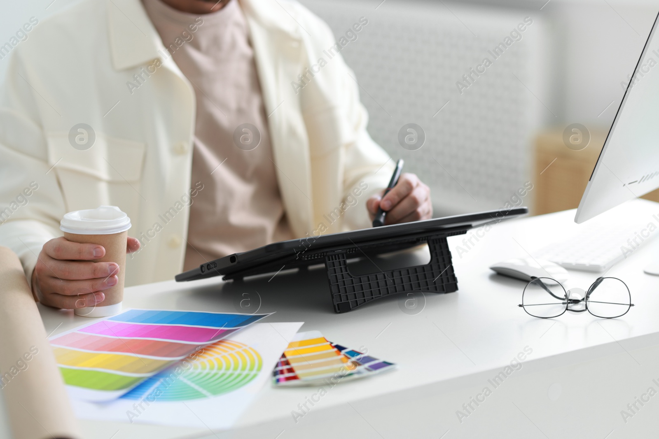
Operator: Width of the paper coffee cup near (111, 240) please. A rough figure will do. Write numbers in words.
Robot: seven centimetres
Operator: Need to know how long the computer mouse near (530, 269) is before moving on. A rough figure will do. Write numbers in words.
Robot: ten centimetres
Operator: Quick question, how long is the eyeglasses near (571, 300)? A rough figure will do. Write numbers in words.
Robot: fourteen centimetres
